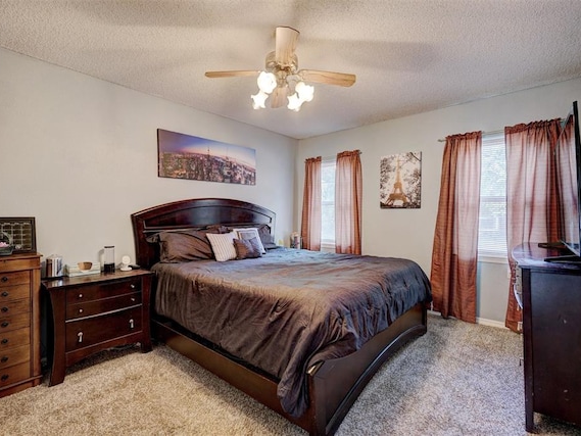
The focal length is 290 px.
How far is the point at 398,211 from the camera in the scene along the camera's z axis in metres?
4.17

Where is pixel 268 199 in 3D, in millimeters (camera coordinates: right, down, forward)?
(-384, -308, 4746)

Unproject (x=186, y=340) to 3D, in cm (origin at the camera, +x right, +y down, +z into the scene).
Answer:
(-90, 105, 241)

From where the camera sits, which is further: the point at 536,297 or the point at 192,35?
the point at 192,35

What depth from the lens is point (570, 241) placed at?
2207 mm

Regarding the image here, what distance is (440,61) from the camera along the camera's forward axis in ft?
8.58

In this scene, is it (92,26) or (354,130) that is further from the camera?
(354,130)

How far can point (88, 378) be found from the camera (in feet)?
7.21

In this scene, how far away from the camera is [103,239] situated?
2.86 metres

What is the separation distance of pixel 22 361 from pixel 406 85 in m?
4.21

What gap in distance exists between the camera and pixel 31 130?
2406 mm

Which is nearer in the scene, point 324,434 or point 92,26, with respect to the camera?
point 324,434

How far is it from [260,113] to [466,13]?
8.30 feet

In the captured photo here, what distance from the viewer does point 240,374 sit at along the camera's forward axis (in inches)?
76.3

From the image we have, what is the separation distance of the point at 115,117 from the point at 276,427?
318 centimetres

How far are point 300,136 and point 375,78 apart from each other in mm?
2288

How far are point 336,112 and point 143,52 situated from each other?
239 cm

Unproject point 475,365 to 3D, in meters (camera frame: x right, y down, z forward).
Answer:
(1.58, 1.26, 2.52)

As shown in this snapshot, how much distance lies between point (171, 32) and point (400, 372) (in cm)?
325

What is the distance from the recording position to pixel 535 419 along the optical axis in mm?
1847

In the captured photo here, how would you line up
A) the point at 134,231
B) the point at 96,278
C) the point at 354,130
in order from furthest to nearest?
the point at 354,130 > the point at 134,231 > the point at 96,278

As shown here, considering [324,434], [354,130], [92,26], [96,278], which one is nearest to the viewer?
[324,434]

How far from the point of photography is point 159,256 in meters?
3.18
